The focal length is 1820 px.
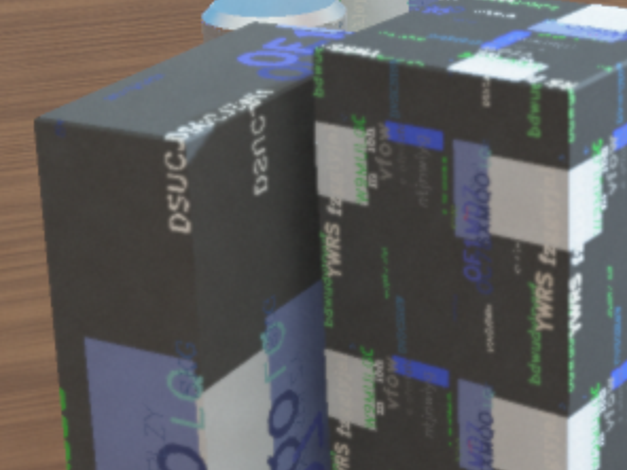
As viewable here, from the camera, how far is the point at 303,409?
0.452m

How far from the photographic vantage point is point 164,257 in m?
0.402

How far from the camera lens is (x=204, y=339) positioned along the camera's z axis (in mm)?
407

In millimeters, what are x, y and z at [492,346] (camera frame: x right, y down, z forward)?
(39, 24, 401)

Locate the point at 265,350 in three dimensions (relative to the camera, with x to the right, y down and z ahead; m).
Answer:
(-0.011, 0.027, 0.431)

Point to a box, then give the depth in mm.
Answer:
(195, 365), 408 mm

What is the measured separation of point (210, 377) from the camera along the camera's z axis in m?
0.412

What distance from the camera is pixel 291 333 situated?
0.440 meters

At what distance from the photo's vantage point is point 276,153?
0.421 metres

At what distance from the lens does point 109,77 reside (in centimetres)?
106.1

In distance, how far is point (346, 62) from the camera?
0.402m
